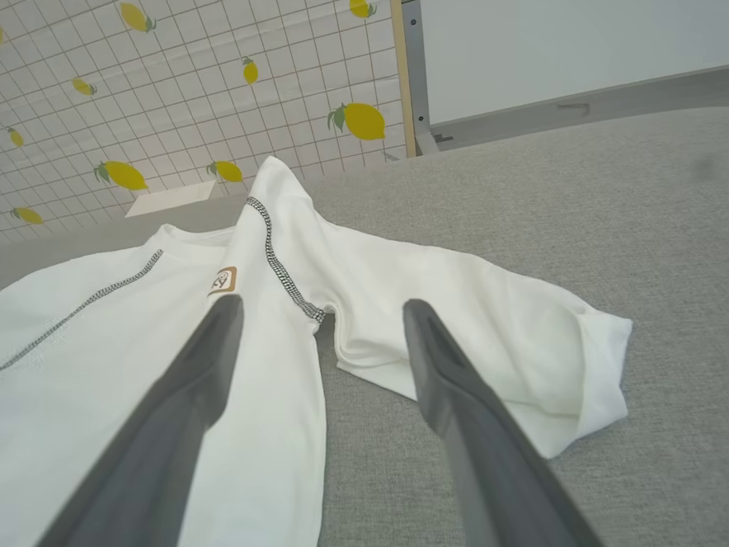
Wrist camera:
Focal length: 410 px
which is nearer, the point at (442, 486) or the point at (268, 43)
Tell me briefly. The point at (442, 486), it seems.
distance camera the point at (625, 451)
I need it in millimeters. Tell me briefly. 191mm.
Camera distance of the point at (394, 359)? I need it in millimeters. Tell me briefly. 235mm or so.
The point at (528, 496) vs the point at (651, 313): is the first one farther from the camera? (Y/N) N.
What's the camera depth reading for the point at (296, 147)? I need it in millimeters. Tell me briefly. Maybe 912mm.
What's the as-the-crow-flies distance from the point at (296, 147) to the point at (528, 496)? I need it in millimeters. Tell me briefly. approx 923mm
